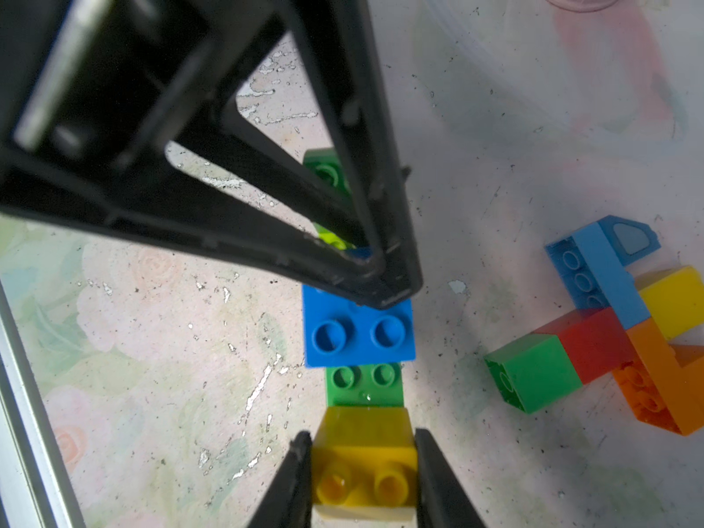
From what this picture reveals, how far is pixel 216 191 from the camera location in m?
0.06

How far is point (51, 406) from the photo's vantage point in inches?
8.53

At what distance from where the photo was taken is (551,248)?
0.21 meters

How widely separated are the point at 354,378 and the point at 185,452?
182mm

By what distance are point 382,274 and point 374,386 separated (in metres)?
0.05

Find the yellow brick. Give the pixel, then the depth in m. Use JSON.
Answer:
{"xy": [363, 462], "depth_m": 0.080}

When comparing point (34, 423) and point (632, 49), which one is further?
point (632, 49)

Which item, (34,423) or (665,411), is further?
(34,423)

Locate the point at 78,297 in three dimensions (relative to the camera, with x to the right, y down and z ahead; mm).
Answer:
(-210, 24, 231)

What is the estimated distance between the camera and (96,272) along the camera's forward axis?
23.4cm

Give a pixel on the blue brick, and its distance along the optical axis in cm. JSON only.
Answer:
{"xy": [359, 337], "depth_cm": 8.3}

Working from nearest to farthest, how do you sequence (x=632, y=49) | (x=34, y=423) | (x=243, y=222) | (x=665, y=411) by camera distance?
(x=243, y=222) < (x=665, y=411) < (x=34, y=423) < (x=632, y=49)

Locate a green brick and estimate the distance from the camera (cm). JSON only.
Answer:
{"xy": [363, 389], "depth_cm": 10.2}

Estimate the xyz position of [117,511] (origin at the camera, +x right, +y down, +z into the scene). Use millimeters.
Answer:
(-162, 159, 202)

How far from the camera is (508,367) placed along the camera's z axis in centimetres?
18.1

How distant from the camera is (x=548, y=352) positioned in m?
0.18

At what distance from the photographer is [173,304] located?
0.746 feet

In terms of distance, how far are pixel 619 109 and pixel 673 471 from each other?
25.8 cm

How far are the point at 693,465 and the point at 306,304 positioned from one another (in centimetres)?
29.6

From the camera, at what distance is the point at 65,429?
0.21 metres
